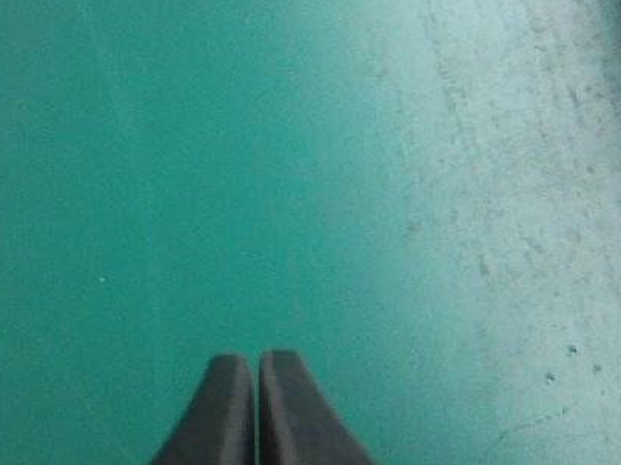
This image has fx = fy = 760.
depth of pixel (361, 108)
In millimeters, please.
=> 354 millimeters
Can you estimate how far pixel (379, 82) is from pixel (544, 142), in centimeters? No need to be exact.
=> 8 centimeters
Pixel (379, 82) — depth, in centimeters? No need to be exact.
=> 36 centimeters
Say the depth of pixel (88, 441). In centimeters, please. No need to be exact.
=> 34 centimeters
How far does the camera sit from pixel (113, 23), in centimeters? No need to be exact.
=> 40 centimeters
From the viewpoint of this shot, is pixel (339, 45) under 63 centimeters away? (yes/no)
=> yes
